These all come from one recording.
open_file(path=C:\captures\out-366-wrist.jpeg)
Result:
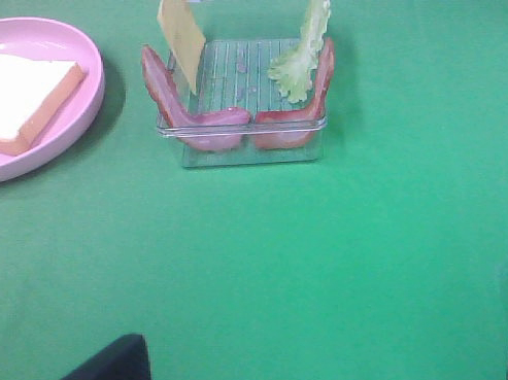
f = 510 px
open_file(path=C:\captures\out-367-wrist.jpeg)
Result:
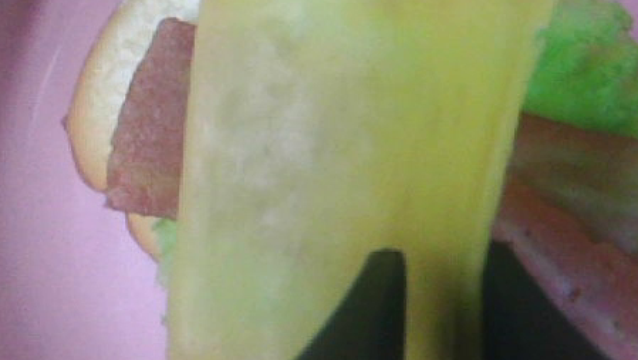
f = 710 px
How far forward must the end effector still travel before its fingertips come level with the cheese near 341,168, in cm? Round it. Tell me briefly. 1 cm.
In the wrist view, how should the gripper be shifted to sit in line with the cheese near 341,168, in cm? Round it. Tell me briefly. Jog 1 cm to the left and 2 cm up.
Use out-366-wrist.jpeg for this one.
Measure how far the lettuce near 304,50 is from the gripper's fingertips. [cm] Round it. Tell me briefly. I estimate 41 cm.
